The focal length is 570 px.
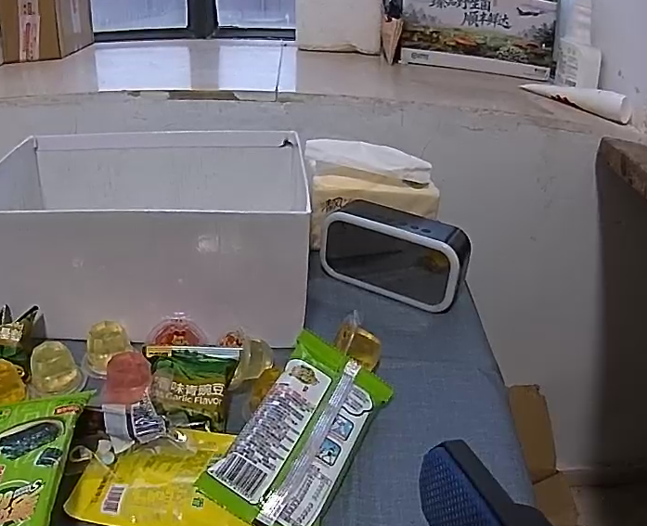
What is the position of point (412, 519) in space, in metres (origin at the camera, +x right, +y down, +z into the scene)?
(0.061, 0.154, 0.324)

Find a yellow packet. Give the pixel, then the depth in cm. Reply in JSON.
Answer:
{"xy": [164, 494], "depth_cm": 30.0}

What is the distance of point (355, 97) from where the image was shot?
713 mm

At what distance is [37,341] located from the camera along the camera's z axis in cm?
42.5

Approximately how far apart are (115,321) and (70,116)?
1.325 feet

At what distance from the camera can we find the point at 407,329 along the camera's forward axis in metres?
0.49

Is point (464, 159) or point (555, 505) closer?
point (464, 159)

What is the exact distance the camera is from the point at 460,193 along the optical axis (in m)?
0.78

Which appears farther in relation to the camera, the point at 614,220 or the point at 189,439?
the point at 614,220

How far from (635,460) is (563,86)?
783 mm

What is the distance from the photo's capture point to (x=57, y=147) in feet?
1.82

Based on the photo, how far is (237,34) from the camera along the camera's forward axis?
118.8 centimetres

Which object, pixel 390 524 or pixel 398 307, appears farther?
pixel 398 307

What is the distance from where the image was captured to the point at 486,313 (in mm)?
873

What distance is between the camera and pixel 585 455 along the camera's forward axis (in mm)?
1049

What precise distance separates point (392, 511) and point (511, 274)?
582mm

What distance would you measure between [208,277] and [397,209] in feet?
0.78

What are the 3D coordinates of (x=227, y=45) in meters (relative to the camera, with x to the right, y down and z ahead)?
(-0.175, -0.436, 1.077)

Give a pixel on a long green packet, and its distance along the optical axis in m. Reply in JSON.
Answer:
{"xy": [294, 450], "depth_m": 0.325}
